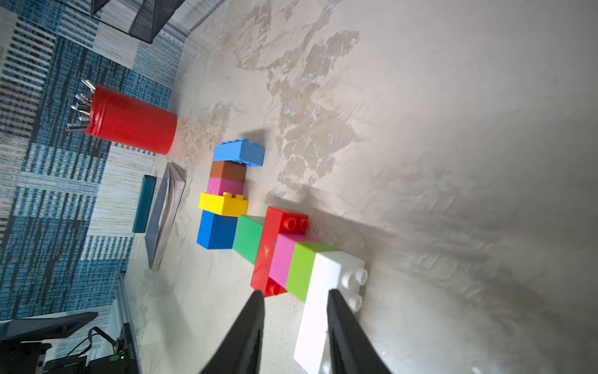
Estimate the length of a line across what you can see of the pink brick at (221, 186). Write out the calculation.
Physical size ~ 4.3 cm
Endpoints: (207, 185), (243, 189)
Size in the image = sqrt((243 - 207)**2 + (189 - 185)**2) = 36 px
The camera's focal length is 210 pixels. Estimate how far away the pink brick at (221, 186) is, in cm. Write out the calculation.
Distance = focal length * physical size / size in the image = 210 * 4.3 / 36 = 25.1 cm
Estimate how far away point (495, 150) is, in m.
0.109
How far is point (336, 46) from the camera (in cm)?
20.2
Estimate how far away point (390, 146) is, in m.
0.149
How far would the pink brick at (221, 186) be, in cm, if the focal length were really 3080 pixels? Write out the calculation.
Distance = focal length * physical size / size in the image = 3080 * 4.3 / 36 = 367.9 cm
